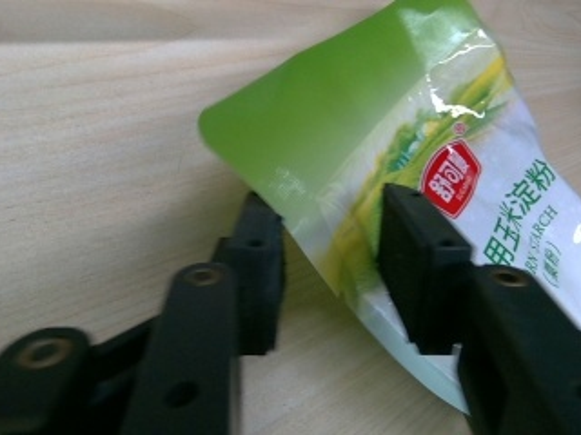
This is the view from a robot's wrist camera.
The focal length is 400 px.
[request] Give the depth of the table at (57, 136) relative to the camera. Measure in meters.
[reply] Around 0.109 m
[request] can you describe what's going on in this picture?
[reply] a black two-fingered gripper is positioned over a green and white packet with chinese writing and a red logo. the packet is lying at an angle on a pale wooden surface, with one of its edges between the gripper's fingers.
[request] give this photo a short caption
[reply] gripper reaching for a starch packet
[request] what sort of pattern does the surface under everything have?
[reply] light wood grain
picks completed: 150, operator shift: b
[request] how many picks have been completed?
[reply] 150 picks have been completed.
